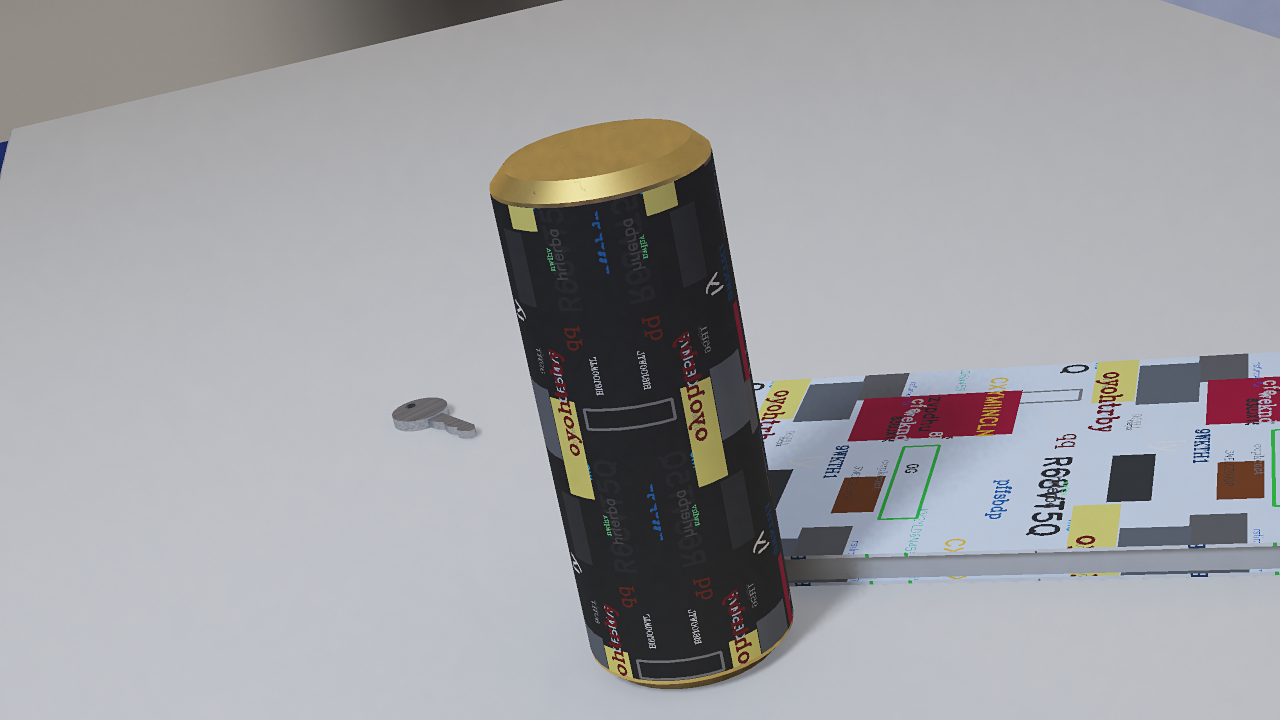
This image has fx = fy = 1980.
The range from the camera to the key at (x=430, y=417) is 67.8 cm.
The range from the camera to the can at (x=646, y=398) is 45.9 cm.
The range from the camera to the point at (x=1246, y=10) is 137.0 cm.
